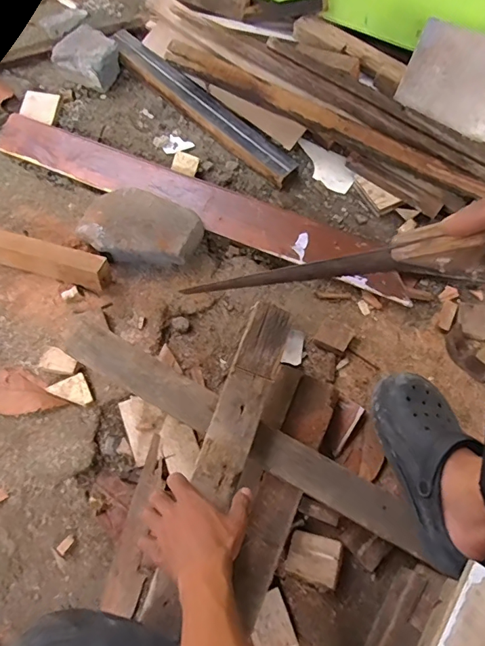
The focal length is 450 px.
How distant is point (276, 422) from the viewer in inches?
26.18

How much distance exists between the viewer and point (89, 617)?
0.480 m

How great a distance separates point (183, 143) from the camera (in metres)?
0.985

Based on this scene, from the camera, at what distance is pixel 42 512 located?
0.689 metres

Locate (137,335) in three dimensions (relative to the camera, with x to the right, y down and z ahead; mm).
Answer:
(-185, 22, 799)

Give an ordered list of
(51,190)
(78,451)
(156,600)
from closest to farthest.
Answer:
(156,600), (78,451), (51,190)

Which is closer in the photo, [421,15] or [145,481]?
[145,481]

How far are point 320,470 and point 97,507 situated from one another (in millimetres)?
347

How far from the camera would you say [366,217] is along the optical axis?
35.48 inches

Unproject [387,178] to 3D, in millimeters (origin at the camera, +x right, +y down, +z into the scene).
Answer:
(285, -284, 892)

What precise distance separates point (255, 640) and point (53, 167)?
0.910m

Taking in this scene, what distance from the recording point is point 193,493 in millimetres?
527

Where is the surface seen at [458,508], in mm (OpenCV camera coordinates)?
(258, 220, 540)

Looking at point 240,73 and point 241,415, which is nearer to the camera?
point 241,415

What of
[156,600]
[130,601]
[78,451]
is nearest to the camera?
[156,600]

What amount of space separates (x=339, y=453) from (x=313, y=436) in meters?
0.075

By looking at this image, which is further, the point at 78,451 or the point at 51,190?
the point at 51,190

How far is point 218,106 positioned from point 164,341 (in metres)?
0.514

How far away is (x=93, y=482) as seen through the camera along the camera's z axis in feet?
2.332

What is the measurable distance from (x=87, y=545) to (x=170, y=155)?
756mm

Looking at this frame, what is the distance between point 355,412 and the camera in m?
0.717

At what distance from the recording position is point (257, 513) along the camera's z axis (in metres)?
0.638

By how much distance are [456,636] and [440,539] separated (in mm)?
142
